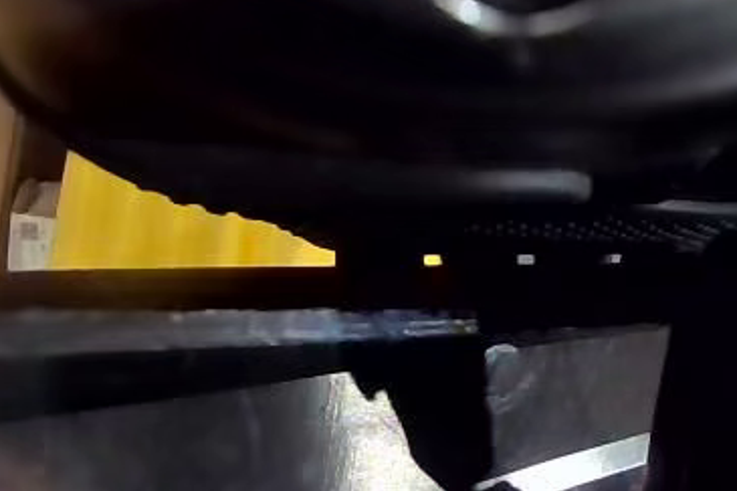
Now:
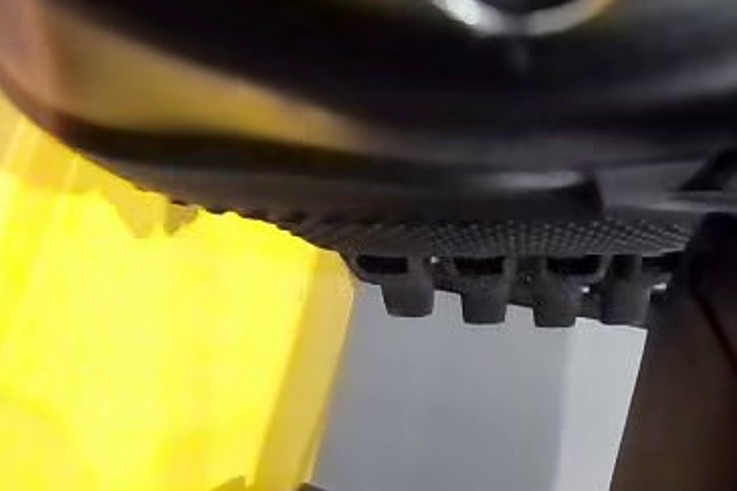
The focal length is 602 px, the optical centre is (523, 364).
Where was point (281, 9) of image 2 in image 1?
on the gripper
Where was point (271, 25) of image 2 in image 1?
on the gripper
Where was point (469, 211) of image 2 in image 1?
on the gripper
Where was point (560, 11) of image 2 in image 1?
moved
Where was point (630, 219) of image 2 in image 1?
on the gripper
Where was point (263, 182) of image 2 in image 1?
on the gripper
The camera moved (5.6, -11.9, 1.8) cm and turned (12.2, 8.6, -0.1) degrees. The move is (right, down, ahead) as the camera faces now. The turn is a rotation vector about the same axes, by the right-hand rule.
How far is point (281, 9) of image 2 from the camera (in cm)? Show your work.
Match in image 1: it moves with the camera, so can't triangulate
Estimated depth ≈ 4.6 cm
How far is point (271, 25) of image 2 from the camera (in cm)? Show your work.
Match in image 1: it moves with the camera, so can't triangulate
Estimated depth ≈ 4.7 cm
